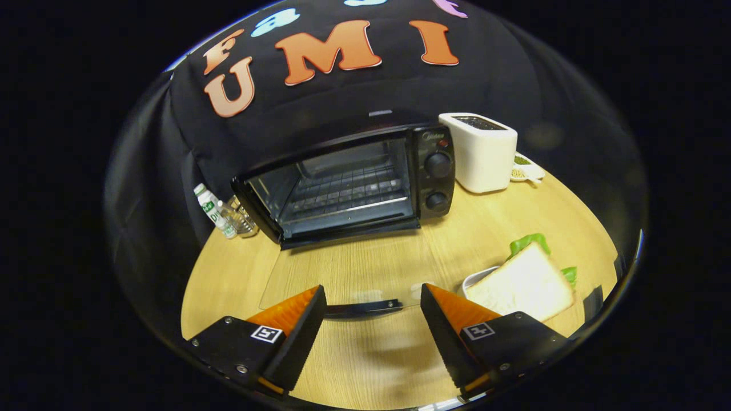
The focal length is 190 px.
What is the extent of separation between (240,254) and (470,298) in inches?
18.64

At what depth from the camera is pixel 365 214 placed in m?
0.322

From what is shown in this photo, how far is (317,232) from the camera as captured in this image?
321 mm

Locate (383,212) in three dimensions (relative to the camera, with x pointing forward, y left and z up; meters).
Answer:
(0.318, -0.022, 0.002)

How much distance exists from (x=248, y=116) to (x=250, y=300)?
73.3cm

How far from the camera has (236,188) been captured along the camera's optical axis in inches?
9.13

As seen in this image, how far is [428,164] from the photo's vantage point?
227 mm

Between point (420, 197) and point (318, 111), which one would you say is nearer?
point (420, 197)

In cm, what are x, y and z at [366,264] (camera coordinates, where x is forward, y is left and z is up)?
(29.0, 0.7, -9.5)

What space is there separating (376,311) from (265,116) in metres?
0.779

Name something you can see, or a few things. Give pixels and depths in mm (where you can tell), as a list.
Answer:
- door handle (362, 309): 192 mm
- small white dish (475, 278): 195 mm
- counter (377, 354)
- toaster oven (348, 185)
- white toaster (483, 151): 281 mm

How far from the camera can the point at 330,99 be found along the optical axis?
0.526 m

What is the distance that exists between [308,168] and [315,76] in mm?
417

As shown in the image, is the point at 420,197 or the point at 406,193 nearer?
the point at 420,197

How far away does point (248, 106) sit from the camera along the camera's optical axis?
1.627 feet

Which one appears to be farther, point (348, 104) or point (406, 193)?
point (348, 104)

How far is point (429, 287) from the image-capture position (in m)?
0.131

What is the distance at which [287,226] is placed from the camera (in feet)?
1.071
